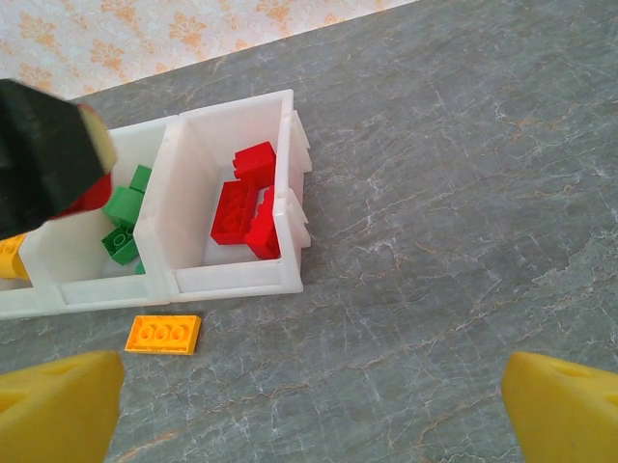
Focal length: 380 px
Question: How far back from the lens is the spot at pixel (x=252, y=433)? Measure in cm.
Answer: 27.6cm.

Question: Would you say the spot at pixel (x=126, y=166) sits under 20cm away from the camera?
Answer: Nope.

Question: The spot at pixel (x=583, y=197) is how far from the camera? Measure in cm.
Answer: 30.2cm.

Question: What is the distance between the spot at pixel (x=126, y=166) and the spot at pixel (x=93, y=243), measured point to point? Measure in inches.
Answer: 3.7in.

